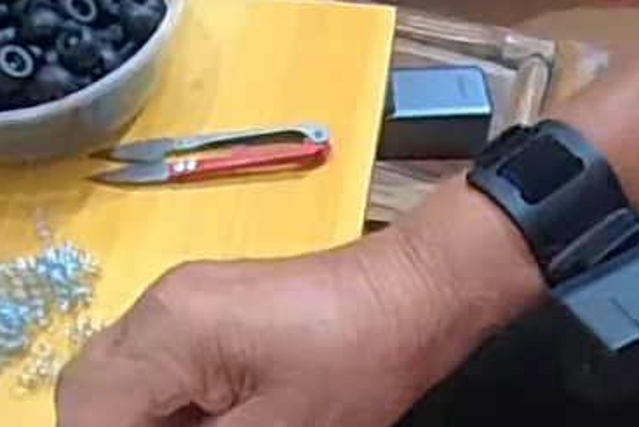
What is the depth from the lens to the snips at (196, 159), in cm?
45.3
